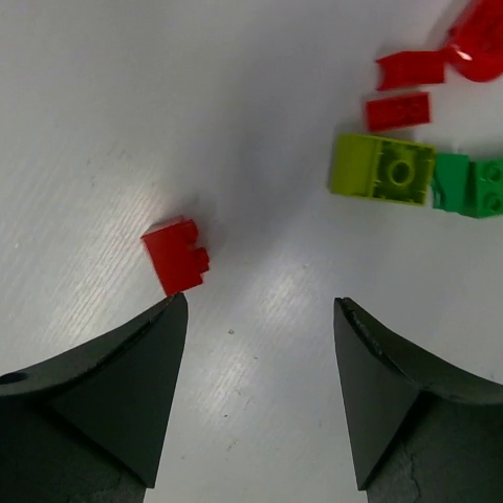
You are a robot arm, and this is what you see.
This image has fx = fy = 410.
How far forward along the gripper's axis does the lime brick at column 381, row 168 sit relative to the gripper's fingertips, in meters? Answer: 0.088 m ahead.
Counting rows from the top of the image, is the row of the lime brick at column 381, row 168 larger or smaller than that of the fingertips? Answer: The row number is smaller for the lime brick at column 381, row 168.
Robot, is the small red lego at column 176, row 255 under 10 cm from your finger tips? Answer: Yes.
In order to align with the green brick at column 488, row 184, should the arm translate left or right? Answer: Right, as far as I can tell.
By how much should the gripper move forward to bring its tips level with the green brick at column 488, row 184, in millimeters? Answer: Something like 90 mm.
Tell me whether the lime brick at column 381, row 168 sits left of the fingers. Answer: No.
